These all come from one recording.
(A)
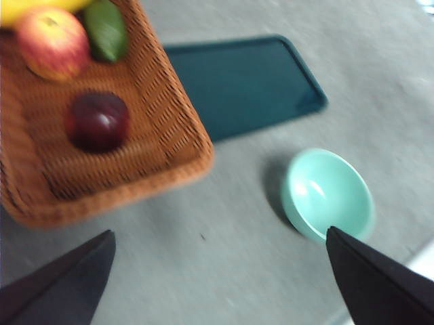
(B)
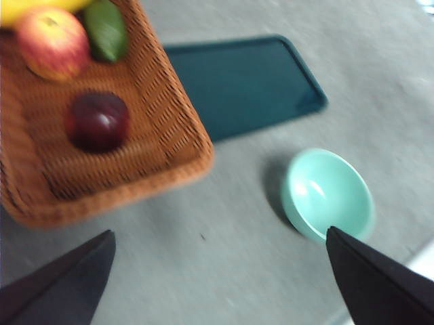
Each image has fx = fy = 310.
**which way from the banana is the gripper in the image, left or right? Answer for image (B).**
right

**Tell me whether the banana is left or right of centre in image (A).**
left

